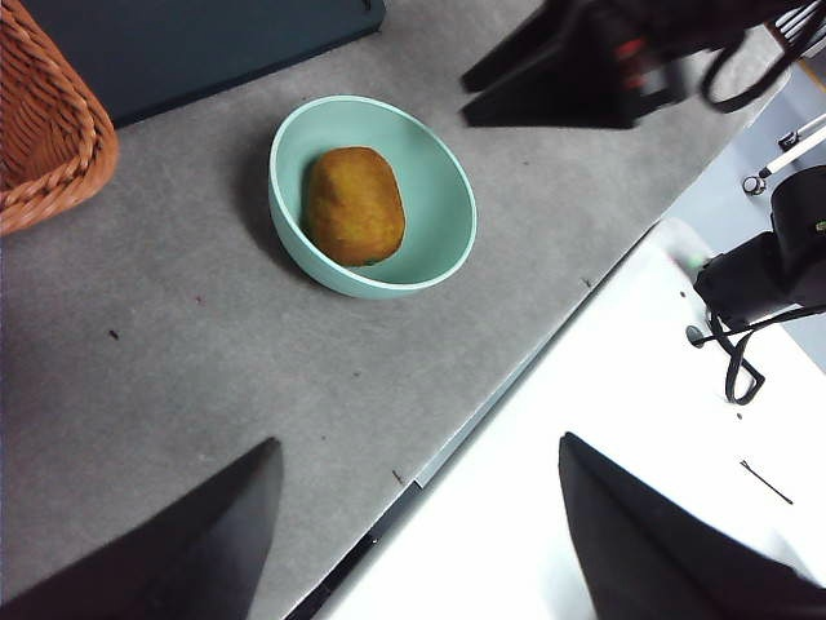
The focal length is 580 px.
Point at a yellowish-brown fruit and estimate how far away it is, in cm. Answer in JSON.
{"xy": [354, 220], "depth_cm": 31.4}
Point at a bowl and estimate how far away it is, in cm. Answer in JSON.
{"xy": [434, 187], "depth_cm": 36.4}
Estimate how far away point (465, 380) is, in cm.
36.0
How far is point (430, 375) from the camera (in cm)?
35.0
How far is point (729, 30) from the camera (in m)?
0.26
